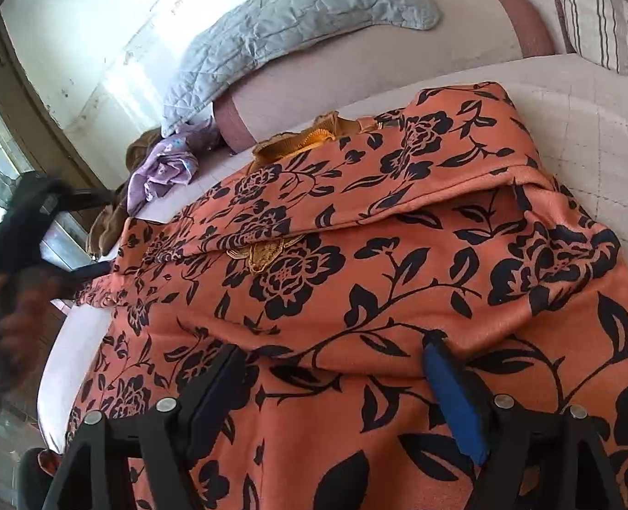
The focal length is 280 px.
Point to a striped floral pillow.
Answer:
[620, 19]

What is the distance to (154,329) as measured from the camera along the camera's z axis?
0.216 m

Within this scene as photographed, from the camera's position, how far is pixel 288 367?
5.19 inches

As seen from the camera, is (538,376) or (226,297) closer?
(538,376)

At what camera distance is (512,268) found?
0.111 metres

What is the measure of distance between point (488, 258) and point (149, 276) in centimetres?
36.4

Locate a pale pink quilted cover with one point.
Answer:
(602,138)

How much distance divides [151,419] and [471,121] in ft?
0.753

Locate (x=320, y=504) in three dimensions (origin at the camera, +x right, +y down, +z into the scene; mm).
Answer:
(1, 88, 71)

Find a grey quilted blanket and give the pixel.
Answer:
(290, 24)

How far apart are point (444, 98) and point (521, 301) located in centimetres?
17.6

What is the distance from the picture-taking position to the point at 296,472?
8.3 centimetres

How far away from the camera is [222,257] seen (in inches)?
10.34

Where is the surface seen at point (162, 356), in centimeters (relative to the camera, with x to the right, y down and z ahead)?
(-12.5, 8.1, 19.7)

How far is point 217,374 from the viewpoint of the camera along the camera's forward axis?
89 mm

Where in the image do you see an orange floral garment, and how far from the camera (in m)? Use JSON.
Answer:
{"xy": [372, 267], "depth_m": 0.159}

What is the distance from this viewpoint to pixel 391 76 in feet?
1.489

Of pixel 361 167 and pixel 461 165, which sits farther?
pixel 361 167

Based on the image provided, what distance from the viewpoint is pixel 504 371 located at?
0.273 ft

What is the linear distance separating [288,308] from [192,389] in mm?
95

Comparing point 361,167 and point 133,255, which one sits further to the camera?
point 133,255
